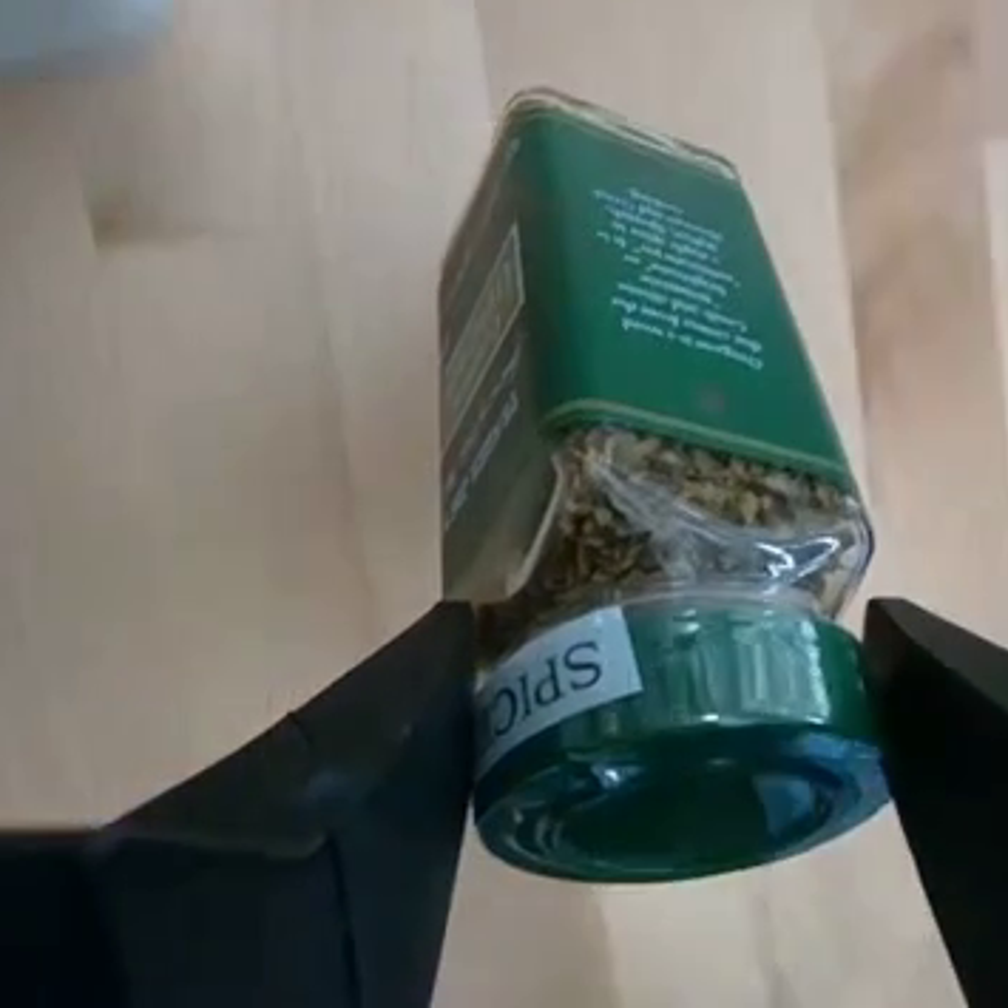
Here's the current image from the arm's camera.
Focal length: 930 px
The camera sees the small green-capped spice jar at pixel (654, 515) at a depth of 9.4 centimetres.
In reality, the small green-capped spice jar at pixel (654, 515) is 5.1 centimetres wide.
